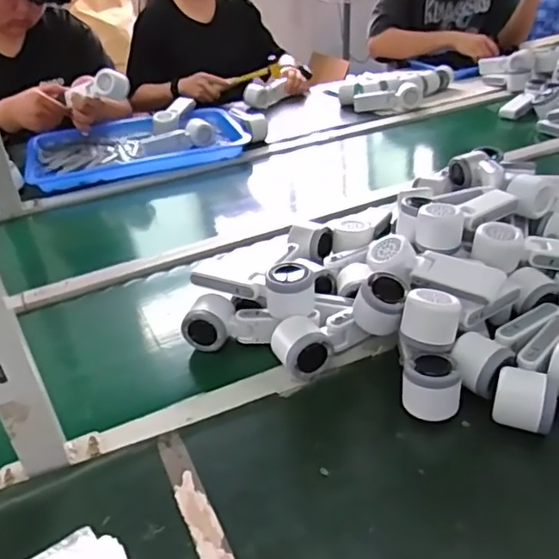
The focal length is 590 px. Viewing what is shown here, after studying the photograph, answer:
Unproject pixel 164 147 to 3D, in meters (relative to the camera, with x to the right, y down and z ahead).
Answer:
(-0.255, -0.293, 1.305)

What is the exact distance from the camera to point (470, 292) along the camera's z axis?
65.8 cm

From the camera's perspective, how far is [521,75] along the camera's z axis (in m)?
1.490

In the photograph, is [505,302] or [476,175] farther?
[476,175]

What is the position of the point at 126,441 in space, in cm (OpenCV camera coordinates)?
(-15.8, 16.8, 61.0)

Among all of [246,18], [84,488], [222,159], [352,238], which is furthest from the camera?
[246,18]

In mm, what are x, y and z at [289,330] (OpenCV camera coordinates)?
(11, 58, 672)

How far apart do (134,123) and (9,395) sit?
3.333 feet

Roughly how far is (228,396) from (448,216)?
1.177 feet

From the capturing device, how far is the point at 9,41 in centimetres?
152.1

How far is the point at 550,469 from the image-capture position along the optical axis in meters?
0.569

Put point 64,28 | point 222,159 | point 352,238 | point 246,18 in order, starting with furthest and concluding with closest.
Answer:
point 246,18 > point 64,28 > point 222,159 > point 352,238

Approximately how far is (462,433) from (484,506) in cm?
8.2

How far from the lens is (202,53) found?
1.830 metres

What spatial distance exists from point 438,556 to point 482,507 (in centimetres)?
7.0

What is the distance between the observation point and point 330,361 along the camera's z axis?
0.682 m

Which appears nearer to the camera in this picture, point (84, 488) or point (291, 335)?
point (84, 488)

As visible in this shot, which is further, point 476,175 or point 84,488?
point 476,175

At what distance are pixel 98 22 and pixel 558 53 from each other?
1821 mm

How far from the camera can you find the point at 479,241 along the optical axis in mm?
736

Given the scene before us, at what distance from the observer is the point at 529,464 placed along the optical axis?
0.572 meters

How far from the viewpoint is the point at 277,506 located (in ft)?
1.786

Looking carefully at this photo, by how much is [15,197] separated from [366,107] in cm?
86.0
